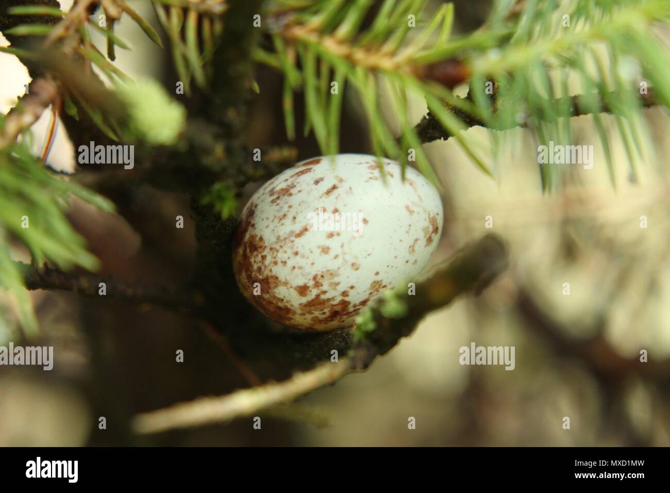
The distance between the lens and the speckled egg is 65 millimetres.
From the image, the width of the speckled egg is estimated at 13 millimetres.
